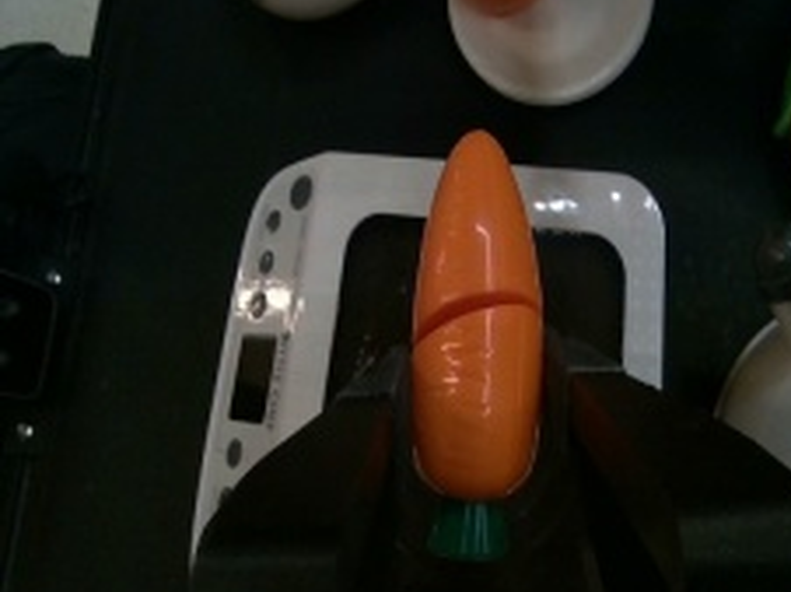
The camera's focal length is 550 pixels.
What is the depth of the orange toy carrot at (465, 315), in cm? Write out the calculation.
Real size ≈ 3.2 cm
Opposite edges: (414, 315), (540, 315)
Size in the image = 540 - 414 = 126 px
Distance = focal length × real size / size in the image = 550 × 3.2 / 126 = 14.0 cm
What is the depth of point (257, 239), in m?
0.257
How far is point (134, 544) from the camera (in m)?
0.245
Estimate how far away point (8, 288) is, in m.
0.267
